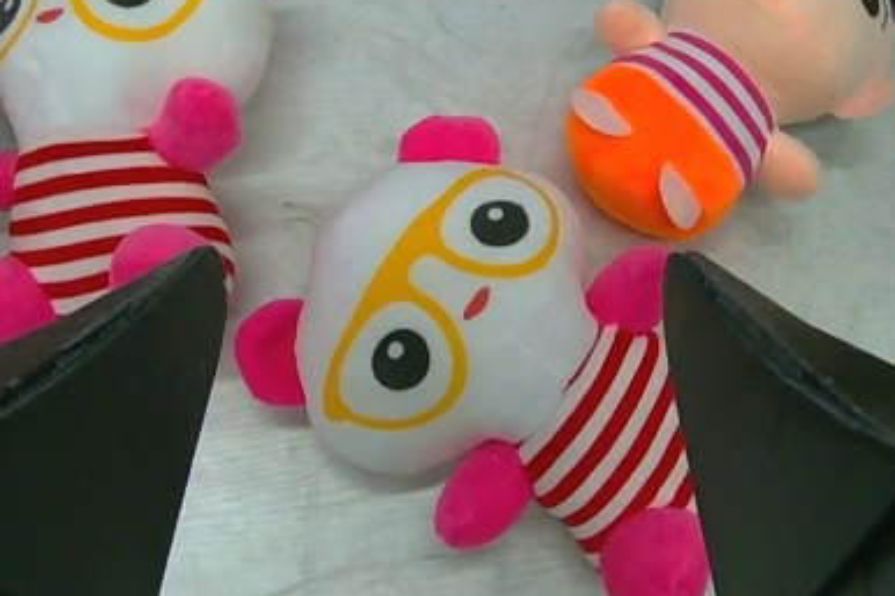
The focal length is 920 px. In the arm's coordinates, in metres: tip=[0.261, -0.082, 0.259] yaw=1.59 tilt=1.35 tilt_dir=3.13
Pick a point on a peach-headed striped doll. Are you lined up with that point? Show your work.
Peach-headed striped doll: pixel (768, 38)
Spot straight below the gripper: (392, 455)
Gap right in the image ≈ 0.144 m
Gap up in the image ≈ 0.167 m
Image right, in the arm's axes = (cos(yaw), sin(yaw)) = (cos(1.59), sin(1.59)) = (-0.019, 1.000)
Image up, in the arm's axes = (-sin(yaw), cos(yaw)) = (-1.000, -0.019)
Move = gap right * image right + gap up * image up = 0.144 * (-0.019, 1.000) + 0.167 * (-1.000, -0.019) = (-0.170, 0.141) m
Goal = tip + move = (0.261, -0.082) + (-0.170, 0.141) = (0.091, 0.059) m
Length of the move = sqrt((-0.170)^2 + 0.141^2) = 0.221 m
Lined up (within 0.02 m)? 0.221 >= 0.02, so no
